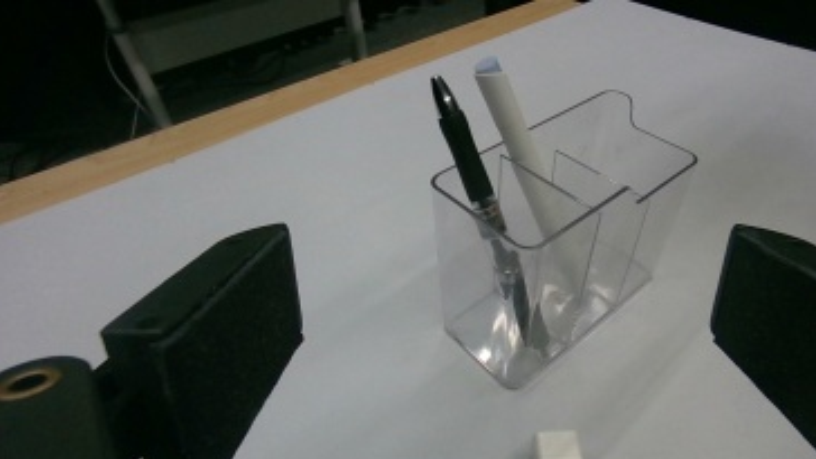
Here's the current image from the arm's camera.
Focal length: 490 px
Measured across, the holder comes to 14.4 centimeters.
In camera coordinates, the holder has a depth of 18.9 centimeters.
